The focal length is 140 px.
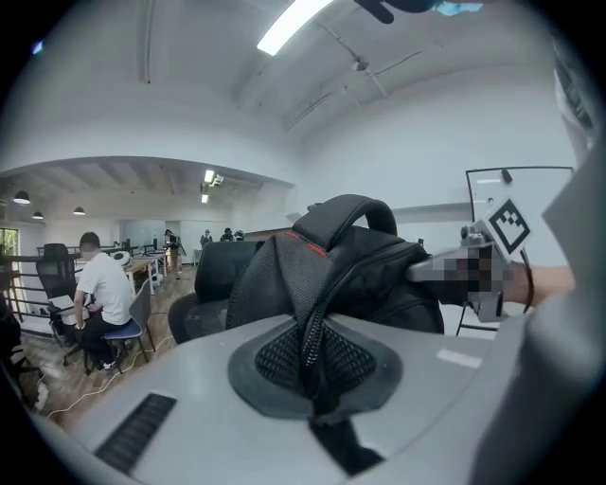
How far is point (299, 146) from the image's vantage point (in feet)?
7.992

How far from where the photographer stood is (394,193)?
4.680 feet

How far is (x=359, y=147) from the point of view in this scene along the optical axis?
1.682m

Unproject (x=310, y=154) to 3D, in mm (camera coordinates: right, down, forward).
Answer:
(101, -1575, 2362)

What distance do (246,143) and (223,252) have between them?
7.162ft

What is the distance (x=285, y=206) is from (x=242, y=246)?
236.5cm

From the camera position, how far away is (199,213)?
5.024 metres

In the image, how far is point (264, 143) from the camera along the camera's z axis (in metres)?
2.013

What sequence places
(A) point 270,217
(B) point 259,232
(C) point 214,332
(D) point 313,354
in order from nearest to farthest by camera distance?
(D) point 313,354, (C) point 214,332, (A) point 270,217, (B) point 259,232

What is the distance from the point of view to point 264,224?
11.961 feet

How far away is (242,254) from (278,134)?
2.572m

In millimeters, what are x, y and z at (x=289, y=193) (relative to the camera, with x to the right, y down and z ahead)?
(-286, -896, 2589)

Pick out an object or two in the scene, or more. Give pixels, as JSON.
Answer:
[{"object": "strap", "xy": [306, 322]}]

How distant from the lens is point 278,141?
7.097 feet

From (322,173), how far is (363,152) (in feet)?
2.395

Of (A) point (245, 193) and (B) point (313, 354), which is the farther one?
(A) point (245, 193)

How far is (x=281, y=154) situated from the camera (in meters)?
2.218

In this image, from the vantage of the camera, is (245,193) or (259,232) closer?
(259,232)
